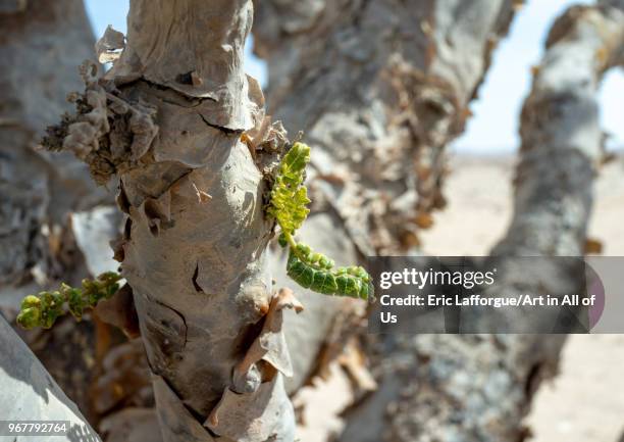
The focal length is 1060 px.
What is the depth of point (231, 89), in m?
0.368
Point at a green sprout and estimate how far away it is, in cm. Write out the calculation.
Location: (300, 252)
Edge pixels: (279, 164), (339, 295)
Apparent span = √((339 − 279)² + (295 − 164)²) = 144 px
Physical span ≈ 5.5 cm
Distance = focal length × physical span ÷ apparent span = 1060 × 5.5 ÷ 144 = 40.5 cm
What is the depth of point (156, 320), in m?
0.420
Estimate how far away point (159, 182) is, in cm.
37.1
